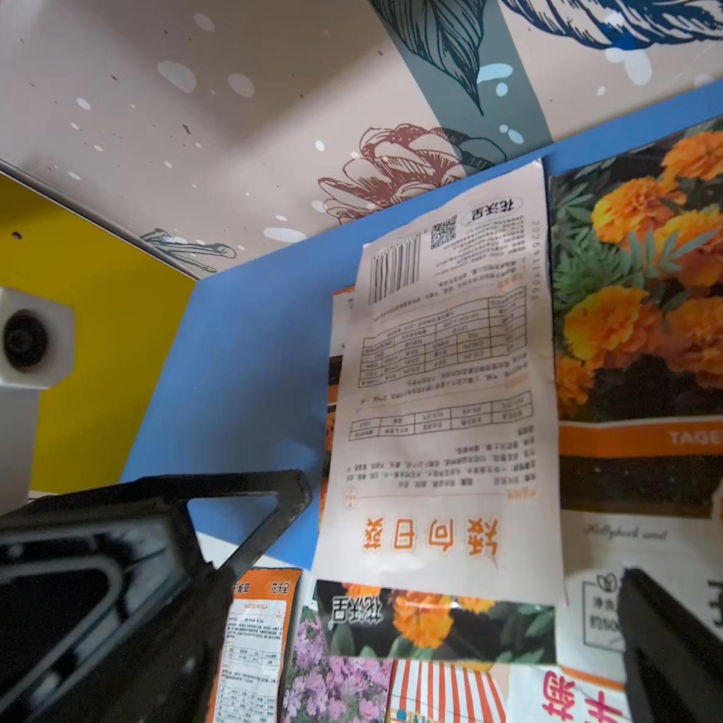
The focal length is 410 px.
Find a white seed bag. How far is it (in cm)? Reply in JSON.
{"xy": [446, 389], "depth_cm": 17.6}
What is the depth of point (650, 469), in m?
0.124
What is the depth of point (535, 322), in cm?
16.3
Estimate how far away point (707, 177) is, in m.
0.145
